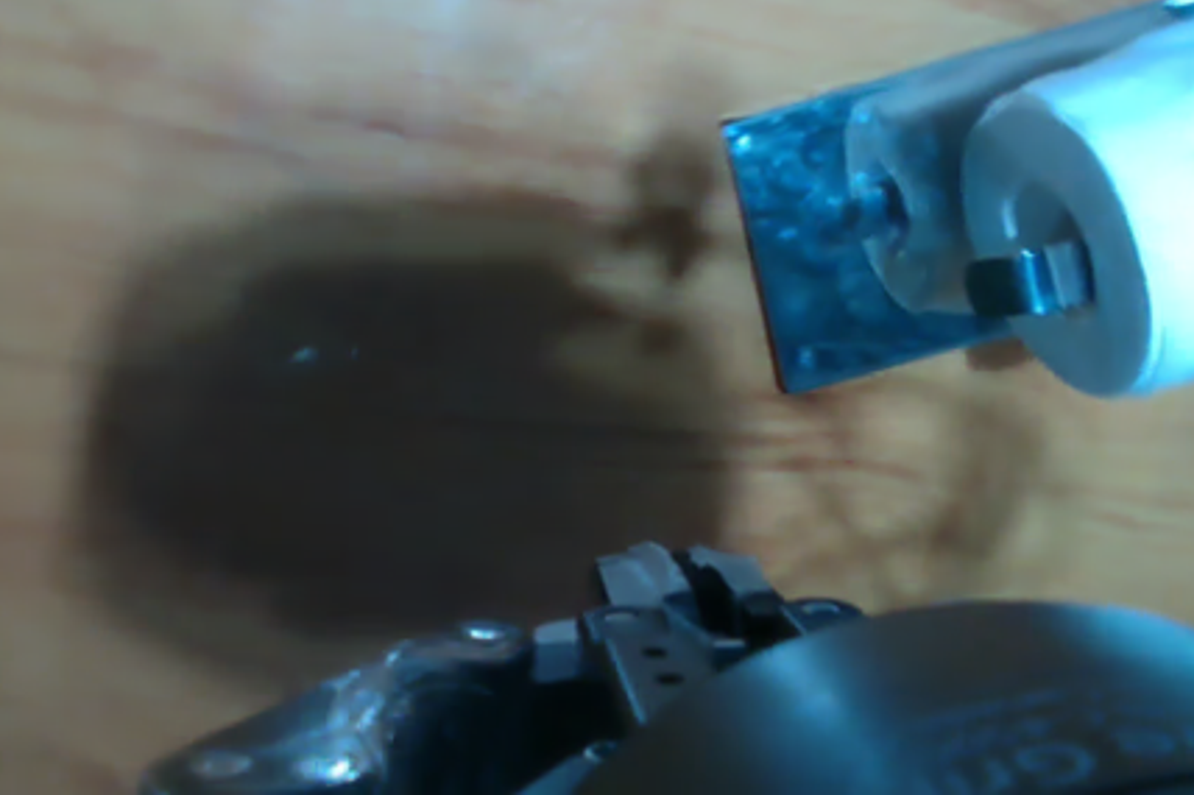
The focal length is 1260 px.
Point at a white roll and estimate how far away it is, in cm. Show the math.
Pixel: (1153, 154)
Edges: (1139, 39), (1179, 383)
Size in pixels = sqrt((1179 - 1139)^2 + (383 - 39)^2) = 346 px
Real size ≈ 9.3 cm
Depth = focal length * real size / size in pixels = 1260 * 9.3 / 346 = 33.9 cm
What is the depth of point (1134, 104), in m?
0.326
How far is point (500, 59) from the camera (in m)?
0.401
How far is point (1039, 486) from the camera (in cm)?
45.0
